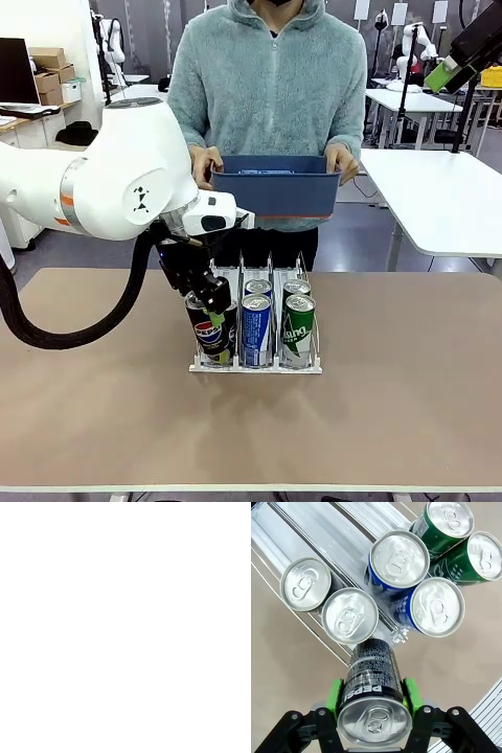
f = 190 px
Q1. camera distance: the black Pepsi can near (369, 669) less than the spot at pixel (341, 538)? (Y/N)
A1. Y

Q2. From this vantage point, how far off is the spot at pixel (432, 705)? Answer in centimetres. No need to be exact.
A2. 11 centimeters

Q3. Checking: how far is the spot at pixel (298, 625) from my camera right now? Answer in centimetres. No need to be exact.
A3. 29 centimeters

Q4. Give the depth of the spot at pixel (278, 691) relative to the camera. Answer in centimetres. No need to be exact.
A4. 30 centimeters

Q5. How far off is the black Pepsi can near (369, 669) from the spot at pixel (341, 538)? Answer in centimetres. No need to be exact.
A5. 23 centimeters

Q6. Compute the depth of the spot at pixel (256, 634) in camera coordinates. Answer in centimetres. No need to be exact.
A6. 29 centimeters

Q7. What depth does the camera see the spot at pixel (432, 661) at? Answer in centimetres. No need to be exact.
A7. 31 centimeters

